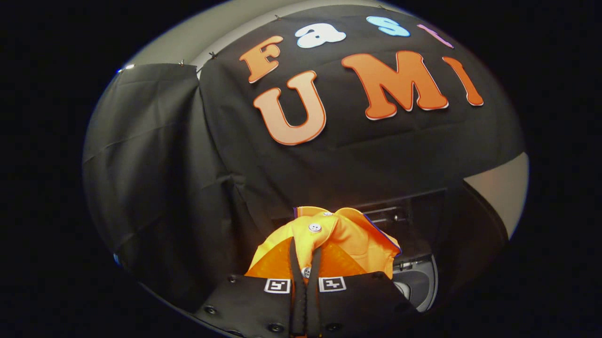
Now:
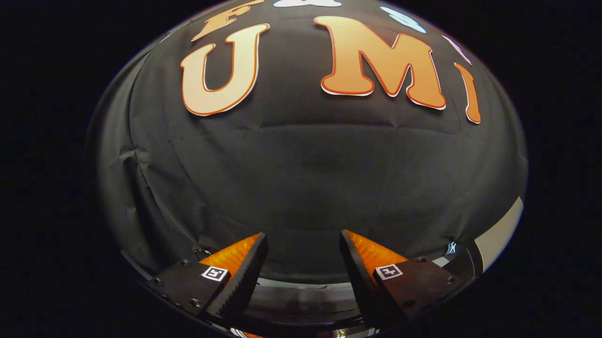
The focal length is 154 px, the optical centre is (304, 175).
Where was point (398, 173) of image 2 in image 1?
[427, 161]
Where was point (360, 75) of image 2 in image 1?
[386, 102]
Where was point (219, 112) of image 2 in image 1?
[305, 141]
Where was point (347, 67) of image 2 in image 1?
[376, 99]
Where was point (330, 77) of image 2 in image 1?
[370, 109]
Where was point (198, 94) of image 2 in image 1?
[283, 129]
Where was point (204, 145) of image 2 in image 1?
[298, 163]
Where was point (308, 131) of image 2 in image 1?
[366, 145]
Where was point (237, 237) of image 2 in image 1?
hidden
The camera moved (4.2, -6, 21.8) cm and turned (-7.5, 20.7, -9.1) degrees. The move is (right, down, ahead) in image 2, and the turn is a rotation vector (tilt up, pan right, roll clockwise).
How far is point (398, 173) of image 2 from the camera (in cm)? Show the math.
Match in image 1: (427, 161)
Lens distortion: too large to triangulate
Estimated depth: about 32.9 cm
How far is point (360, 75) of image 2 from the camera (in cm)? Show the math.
Match in image 1: (386, 102)
Lens distortion: too large to triangulate
Estimated depth: about 24.9 cm
